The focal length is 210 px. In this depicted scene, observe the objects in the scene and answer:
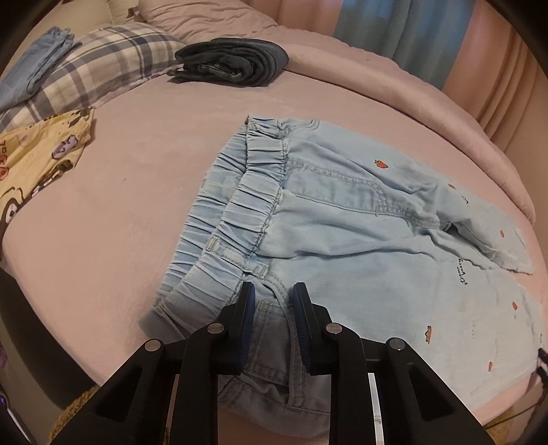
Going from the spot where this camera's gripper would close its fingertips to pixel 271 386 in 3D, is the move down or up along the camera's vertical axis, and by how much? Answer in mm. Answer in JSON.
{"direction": "down", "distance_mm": 43}

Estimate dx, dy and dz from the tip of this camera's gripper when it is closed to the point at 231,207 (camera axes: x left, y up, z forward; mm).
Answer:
(27, 50, 8)

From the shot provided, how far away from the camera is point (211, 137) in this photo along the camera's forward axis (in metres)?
0.21

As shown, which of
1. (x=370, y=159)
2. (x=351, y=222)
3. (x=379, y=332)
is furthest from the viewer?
(x=370, y=159)

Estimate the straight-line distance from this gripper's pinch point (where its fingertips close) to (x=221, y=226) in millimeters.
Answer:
49

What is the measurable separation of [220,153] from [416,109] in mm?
533

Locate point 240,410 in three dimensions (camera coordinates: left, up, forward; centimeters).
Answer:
(1.6, -8.9, 7.5)

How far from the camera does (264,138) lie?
182mm

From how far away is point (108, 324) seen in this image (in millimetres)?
91

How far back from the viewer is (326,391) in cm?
8.1

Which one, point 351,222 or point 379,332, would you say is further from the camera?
point 351,222

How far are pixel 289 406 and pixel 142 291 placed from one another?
107 millimetres

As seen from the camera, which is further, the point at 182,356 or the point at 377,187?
the point at 377,187

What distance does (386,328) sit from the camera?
10.1 cm

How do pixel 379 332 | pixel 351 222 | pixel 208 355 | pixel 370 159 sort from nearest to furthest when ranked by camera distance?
pixel 208 355 → pixel 379 332 → pixel 351 222 → pixel 370 159

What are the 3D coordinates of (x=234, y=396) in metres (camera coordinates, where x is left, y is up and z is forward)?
(0.019, -0.082, 0.079)

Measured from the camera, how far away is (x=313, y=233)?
0.14 meters

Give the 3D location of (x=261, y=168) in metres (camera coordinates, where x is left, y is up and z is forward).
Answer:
(0.008, 0.050, 0.164)

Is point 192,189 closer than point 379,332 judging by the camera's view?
No

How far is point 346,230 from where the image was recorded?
0.471 ft

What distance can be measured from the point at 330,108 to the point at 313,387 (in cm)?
37.0

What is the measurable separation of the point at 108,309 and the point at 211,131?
0.20m

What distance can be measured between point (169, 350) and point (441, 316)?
6.90 inches

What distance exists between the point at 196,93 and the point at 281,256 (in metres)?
0.32

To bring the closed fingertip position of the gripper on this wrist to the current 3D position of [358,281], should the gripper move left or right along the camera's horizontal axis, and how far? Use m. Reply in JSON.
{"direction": "right", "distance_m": 0.053}

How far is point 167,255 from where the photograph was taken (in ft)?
0.41

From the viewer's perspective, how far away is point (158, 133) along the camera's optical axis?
203mm
